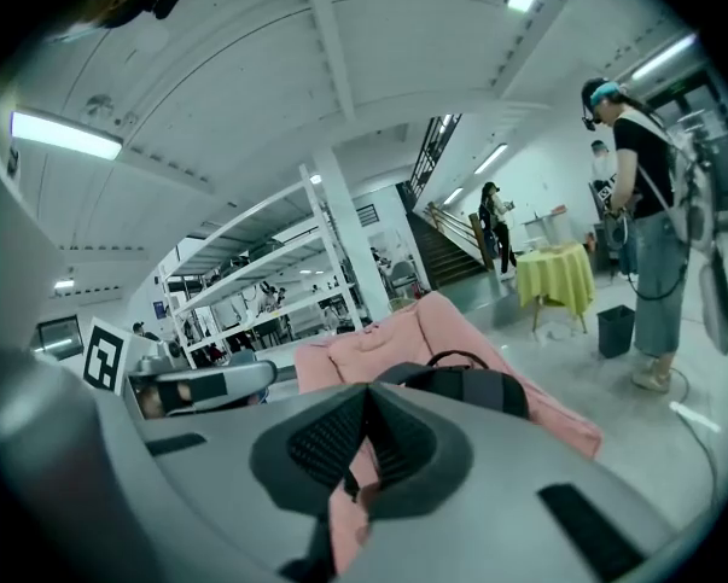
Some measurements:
<question>Is it the backpack seen at (x=470, y=386) or the surface at (x=308, y=345) that's farther from the camera?</question>
<answer>The surface at (x=308, y=345)</answer>
<question>Let me know the depth of the surface at (x=344, y=185).</question>
<answer>65.8 in</answer>
<question>Could you estimate how far the surface at (x=371, y=296) is from the camera?</question>
<answer>67.1 in</answer>
<question>distance from camera to the surface at (x=465, y=340)?</question>
<answer>21.6 in</answer>
